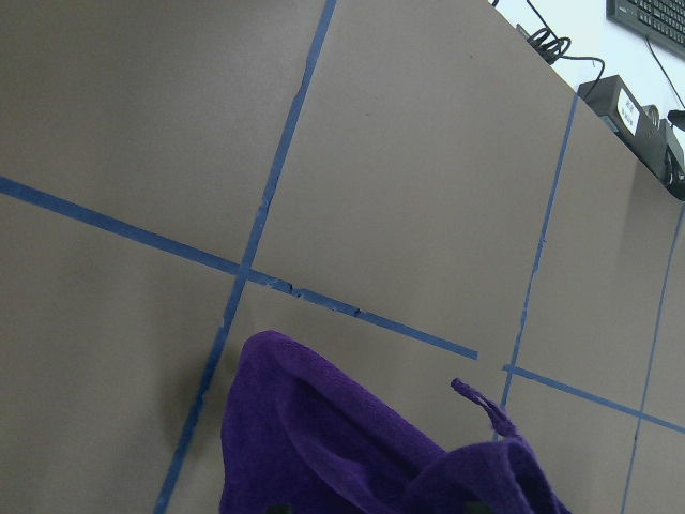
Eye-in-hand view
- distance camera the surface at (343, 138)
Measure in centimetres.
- 47.0 centimetres
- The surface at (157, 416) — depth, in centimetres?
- 37.6 centimetres
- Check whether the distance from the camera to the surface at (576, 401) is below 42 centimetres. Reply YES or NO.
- NO
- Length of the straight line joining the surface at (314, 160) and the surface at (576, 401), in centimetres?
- 55.6 centimetres
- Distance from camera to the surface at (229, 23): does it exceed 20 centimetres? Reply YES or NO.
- YES
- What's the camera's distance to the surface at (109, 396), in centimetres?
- 35.5 centimetres
